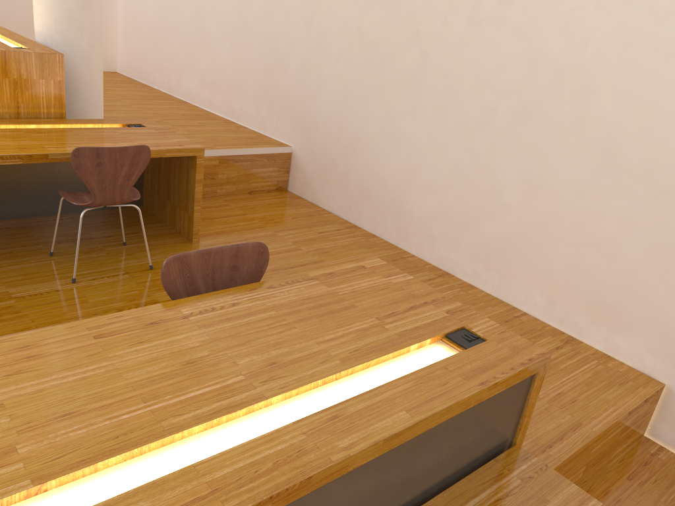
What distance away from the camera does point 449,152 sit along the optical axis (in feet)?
12.0

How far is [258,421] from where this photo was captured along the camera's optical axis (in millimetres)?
1298

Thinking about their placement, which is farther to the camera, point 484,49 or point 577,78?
point 484,49

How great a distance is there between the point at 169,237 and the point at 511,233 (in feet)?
6.83

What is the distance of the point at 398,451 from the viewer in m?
1.36

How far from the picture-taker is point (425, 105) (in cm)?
373

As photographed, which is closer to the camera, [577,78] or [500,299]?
[577,78]

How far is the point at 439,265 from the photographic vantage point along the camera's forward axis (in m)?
3.84

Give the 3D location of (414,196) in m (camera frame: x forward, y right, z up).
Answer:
(3.91, 0.51, 0.38)

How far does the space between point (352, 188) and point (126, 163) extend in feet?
6.12

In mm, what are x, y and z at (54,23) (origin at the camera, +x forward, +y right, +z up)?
(3799, -1840, 1493)

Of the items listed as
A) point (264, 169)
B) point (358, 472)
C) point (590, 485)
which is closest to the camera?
point (358, 472)

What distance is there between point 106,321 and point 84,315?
4.16 feet

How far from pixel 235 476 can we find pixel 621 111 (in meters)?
2.58

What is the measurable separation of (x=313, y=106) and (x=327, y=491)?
3.72m

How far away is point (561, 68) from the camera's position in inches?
119

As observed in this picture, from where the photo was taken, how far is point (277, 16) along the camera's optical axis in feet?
15.5

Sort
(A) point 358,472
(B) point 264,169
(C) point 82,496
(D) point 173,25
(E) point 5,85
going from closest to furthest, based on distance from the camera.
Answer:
(C) point 82,496, (A) point 358,472, (E) point 5,85, (B) point 264,169, (D) point 173,25

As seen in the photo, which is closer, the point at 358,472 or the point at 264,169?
the point at 358,472

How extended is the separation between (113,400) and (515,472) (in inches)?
44.6

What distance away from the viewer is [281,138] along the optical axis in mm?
4923

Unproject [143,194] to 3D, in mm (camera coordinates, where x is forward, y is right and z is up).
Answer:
(4074, -1353, 407)

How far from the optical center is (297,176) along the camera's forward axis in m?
4.84
